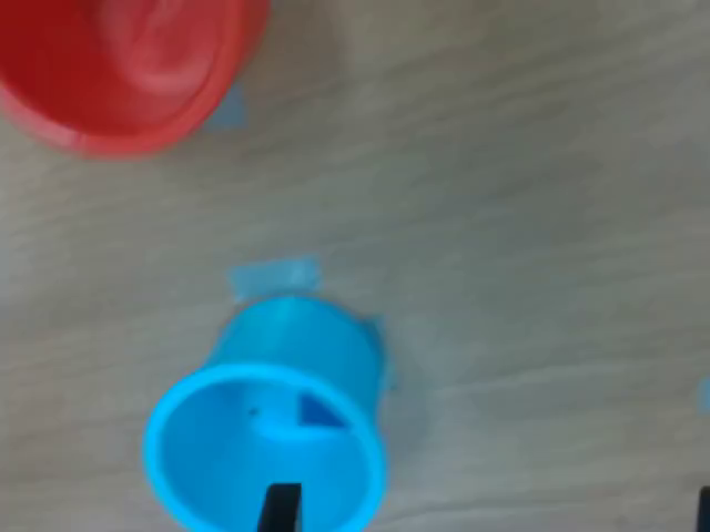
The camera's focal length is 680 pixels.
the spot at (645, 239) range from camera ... 0.29 m
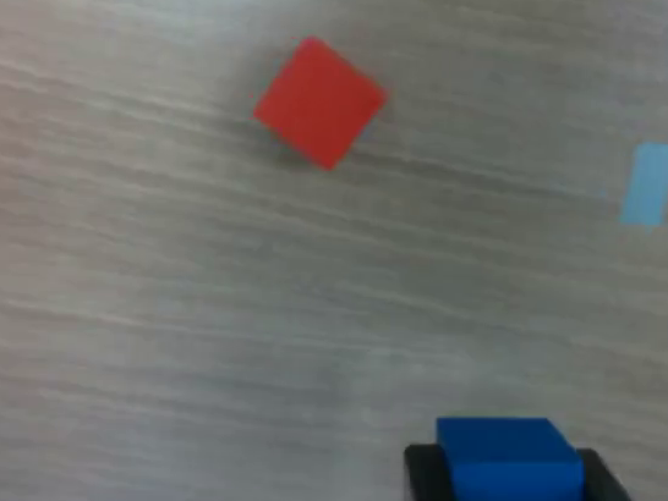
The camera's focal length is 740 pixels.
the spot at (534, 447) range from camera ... 0.15 m
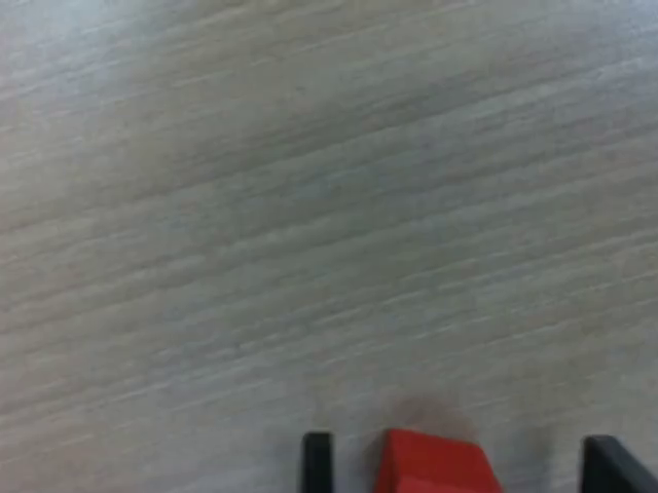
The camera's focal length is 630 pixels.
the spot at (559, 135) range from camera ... 0.16 m
